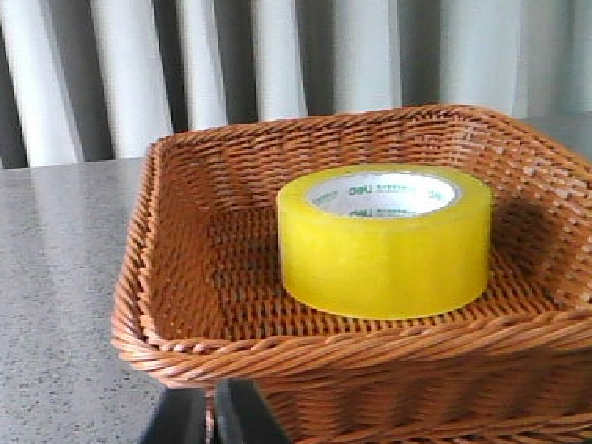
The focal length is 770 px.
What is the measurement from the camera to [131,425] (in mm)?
329

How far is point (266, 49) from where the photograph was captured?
750 mm

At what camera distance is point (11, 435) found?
1.071 ft

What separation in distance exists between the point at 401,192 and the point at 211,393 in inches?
8.94

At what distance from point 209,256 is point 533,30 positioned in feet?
1.50

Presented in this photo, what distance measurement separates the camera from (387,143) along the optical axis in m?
0.56

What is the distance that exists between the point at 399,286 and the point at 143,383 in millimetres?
132

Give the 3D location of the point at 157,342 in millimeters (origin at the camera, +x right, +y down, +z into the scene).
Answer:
(-47, 41, 257)

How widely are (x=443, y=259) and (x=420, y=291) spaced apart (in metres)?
0.02

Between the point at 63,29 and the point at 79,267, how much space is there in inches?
12.80

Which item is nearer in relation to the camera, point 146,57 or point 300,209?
point 300,209

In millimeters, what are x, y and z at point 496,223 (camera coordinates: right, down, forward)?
(120, 1, 479)

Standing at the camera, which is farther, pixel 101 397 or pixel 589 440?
pixel 101 397

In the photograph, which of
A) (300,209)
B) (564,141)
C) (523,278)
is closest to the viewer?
(300,209)

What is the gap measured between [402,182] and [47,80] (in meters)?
0.42

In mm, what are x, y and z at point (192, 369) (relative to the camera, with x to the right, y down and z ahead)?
(-33, 48, 246)

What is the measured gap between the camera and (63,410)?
1.124ft

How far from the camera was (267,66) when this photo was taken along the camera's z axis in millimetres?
755

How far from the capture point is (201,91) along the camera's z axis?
2.475 feet

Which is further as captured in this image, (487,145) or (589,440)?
(487,145)

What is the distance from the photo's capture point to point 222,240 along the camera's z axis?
0.50 meters

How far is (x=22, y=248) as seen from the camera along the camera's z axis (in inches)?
21.37

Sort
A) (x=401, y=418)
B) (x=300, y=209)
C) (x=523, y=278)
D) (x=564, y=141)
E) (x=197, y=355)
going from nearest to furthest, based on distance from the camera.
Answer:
(x=197, y=355)
(x=401, y=418)
(x=300, y=209)
(x=523, y=278)
(x=564, y=141)
